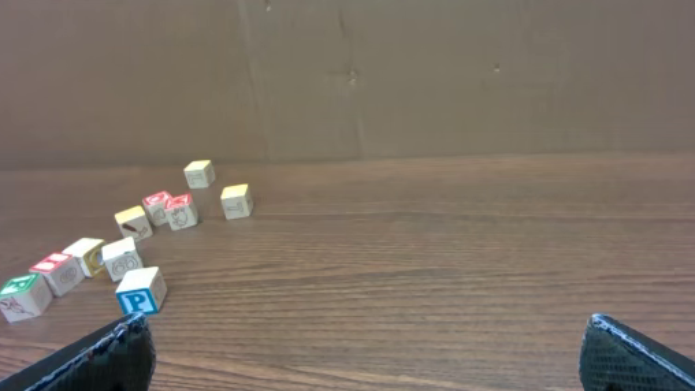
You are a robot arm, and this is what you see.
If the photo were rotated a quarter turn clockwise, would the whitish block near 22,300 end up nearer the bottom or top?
top
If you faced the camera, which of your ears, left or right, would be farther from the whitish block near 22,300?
left
